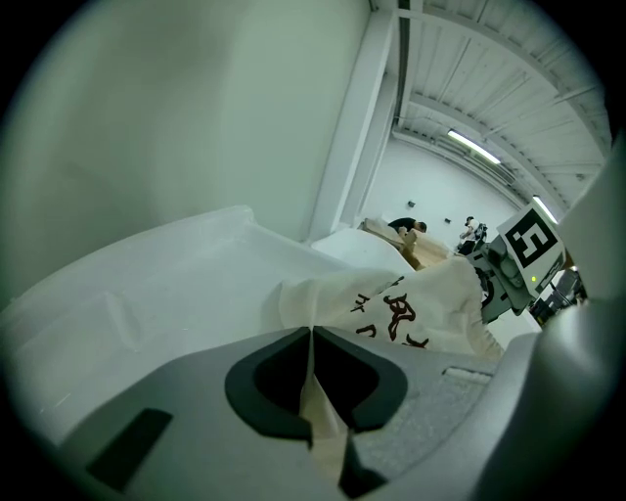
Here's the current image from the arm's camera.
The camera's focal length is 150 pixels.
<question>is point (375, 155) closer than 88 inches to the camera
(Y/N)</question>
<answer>Y</answer>
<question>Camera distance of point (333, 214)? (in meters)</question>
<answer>1.073 meters</answer>
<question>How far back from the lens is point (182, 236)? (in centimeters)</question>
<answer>18.5 centimeters</answer>
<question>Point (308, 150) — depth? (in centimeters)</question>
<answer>66.0 centimeters</answer>
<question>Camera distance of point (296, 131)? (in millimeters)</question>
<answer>513 millimeters</answer>
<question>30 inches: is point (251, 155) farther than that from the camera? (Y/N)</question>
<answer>N</answer>
